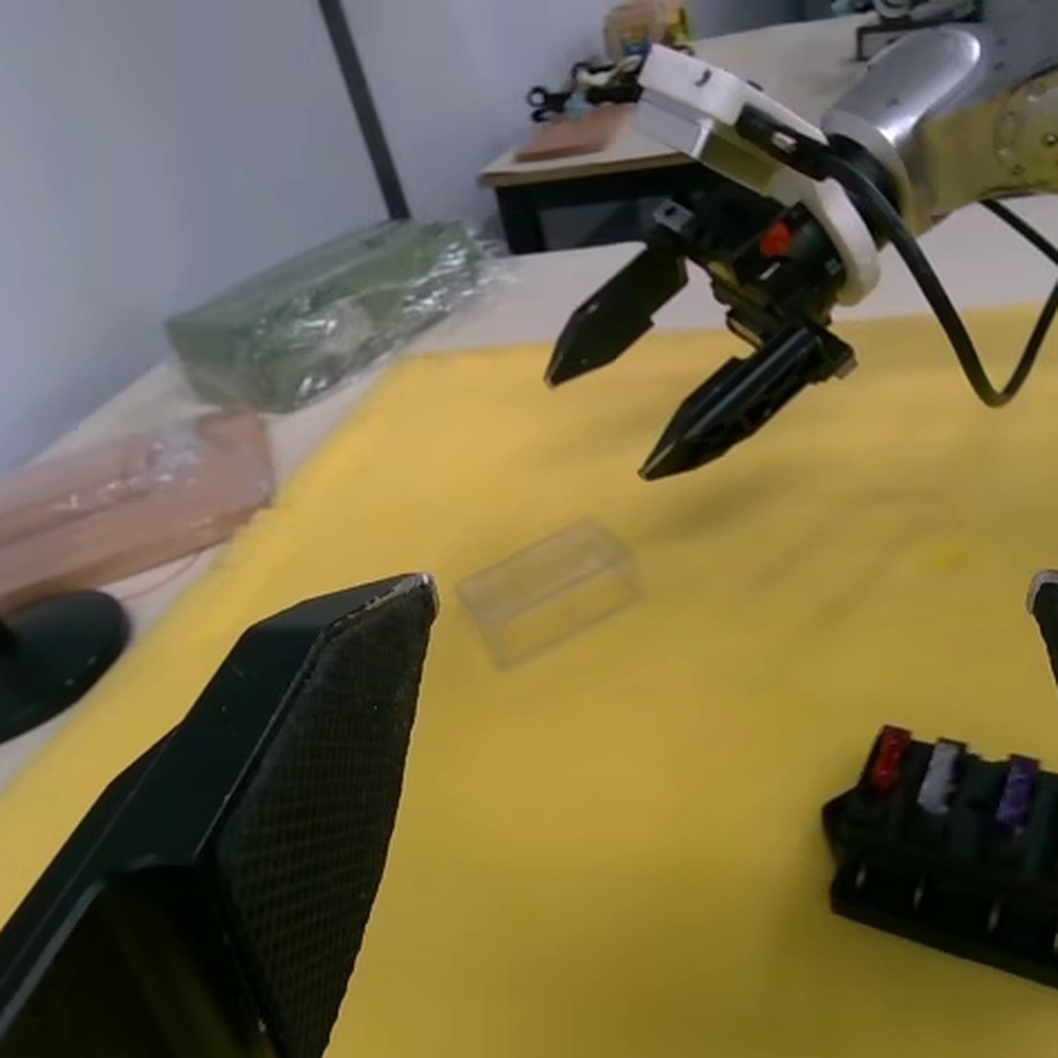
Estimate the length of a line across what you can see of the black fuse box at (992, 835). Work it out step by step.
Real span ≈ 5.0 cm
Edge pixels: (954, 954), (1018, 756)
Apparent span = sqrt((1018 - 954)^2 + (954 - 756)^2) = 208 px
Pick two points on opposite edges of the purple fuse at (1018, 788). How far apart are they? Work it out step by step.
Real span ≈ 2.0 cm
Edge pixels: (1006, 834), (1027, 759)
Apparent span = sqrt((1027 - 1006)^2 + (834 - 759)^2) = 78 px
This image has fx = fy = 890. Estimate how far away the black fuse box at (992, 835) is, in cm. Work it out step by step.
Distance from the camera = focal length * real span / apparent span = 890 * 5.0 / 208 = 21.4 cm
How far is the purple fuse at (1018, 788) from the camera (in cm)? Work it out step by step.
Distance from the camera = focal length * real span / apparent span = 890 * 2.0 / 78 = 22.8 cm
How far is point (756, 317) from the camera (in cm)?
33.0
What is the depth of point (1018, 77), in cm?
29.1
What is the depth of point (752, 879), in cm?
24.1
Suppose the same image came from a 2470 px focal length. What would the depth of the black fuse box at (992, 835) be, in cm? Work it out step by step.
Distance from the camera = focal length * real span / apparent span = 2470 * 5.0 / 208 = 59.4 cm
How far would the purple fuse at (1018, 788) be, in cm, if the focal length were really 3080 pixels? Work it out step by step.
Distance from the camera = focal length * real span / apparent span = 3080 * 2.0 / 78 = 79.0 cm
